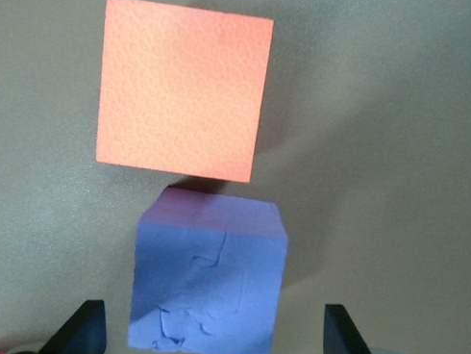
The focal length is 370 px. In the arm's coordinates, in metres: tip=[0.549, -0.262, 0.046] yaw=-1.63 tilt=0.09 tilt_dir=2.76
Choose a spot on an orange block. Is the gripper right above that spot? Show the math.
Orange block: at (183, 76)
Where the gripper would land: (215, 323)
Gap right in the image ≈ -0.007 m
Gap up in the image ≈ 0.104 m
Image right, in the arm's axes = (cos(yaw), sin(yaw)) = (cos(-1.63), sin(-1.63)) = (-0.059, -0.998)
Image up, in the arm's axes = (-sin(yaw), cos(yaw)) = (0.998, -0.059)
Move = gap right · image right + gap up · image up = -0.007 · (-0.059, -0.998) + 0.104 · (0.998, -0.059) = (0.104, 0.001) m
Target = tip + move = (0.549, -0.262) + (0.104, 0.001) = (0.653, -0.261) m
Distance to move = √(0.104² + 0.001²) = 0.104 m
Lined up (within 0.02 m)? 0.104 ≥ 0.02, so no
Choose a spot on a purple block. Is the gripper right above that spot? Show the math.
Purple block: at (210, 252)
Where the gripper would land: (215, 323)
Gap right in the image ≈ 0.000 m
Gap up in the image ≈ 0.035 m
Image right, in the arm's axes = (cos(yaw), sin(yaw)) = (cos(-1.63), sin(-1.63)) = (-0.059, -0.998)
Image up, in the arm's axes = (-sin(yaw), cos(yaw)) = (0.998, -0.059)
Move = gap right · image right + gap up · image up = 0.000 · (-0.059, -0.998) + 0.035 · (0.998, -0.059) = (0.035, -0.002) m
Target = tip + move = (0.549, -0.262) + (0.035, -0.002) = (0.584, -0.264) m
Distance to move = √(0.035² + (-0.002)²) = 0.035 m
Lined up (within 0.02 m)? 0.035 ≥ 0.02, so no
